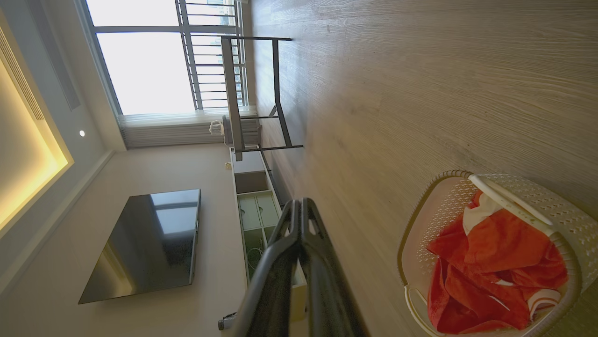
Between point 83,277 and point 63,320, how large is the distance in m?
0.323

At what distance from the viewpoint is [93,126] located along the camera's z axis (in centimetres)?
291.1

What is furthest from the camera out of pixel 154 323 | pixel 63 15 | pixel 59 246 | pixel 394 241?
pixel 63 15

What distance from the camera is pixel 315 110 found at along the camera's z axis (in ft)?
4.206

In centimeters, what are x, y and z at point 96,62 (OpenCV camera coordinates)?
(-243.5, -127.1, 268.5)

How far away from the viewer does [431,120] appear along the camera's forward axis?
1.787 feet

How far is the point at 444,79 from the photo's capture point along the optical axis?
1.639 ft

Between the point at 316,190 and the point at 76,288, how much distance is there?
1865mm

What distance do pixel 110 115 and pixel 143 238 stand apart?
201.3cm

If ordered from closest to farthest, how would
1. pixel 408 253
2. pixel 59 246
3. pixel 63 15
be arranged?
pixel 408 253
pixel 59 246
pixel 63 15

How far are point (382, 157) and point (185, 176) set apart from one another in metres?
2.637

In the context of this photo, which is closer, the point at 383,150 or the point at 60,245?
the point at 383,150

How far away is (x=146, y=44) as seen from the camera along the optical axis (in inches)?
113.13

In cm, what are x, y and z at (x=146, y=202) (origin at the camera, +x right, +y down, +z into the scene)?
(-151.7, 35.4, 228.3)

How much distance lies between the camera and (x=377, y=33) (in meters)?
0.705

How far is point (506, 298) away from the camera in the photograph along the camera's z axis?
352mm

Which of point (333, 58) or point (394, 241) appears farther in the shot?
point (333, 58)

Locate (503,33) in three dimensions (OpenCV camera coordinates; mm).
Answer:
(351, -228, 376)

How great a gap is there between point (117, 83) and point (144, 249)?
244.2 centimetres

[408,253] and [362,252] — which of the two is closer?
[408,253]

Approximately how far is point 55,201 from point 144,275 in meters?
1.484

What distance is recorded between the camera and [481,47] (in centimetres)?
41.4

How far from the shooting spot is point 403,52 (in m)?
0.609
